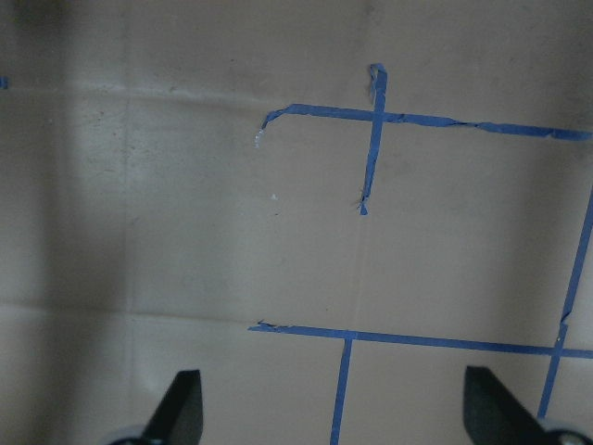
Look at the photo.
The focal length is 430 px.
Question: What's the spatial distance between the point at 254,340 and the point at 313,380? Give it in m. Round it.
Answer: 0.08 m

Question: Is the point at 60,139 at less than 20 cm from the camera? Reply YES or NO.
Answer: NO

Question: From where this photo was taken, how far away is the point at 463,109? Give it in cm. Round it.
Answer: 43 cm

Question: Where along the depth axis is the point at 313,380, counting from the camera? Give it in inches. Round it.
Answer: 20 in

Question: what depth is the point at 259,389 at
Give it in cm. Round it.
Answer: 50 cm

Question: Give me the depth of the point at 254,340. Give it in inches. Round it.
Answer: 19 in

